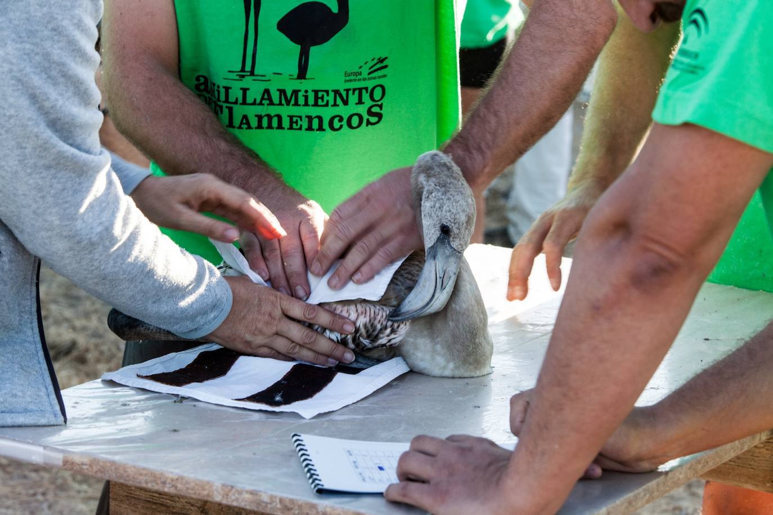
From the camera's point of view, which is nearer: the folded white towel @ x=257, y=380 or the spiral notebook? Return JSON.
Answer:
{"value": "spiral notebook"}
Give me the direct distance from the folded white towel @ x=257, y=380 to the spiral notebook @ x=347, y=464. (Unit: meters) Round it. Return JSON.
Answer:
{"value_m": 0.3}
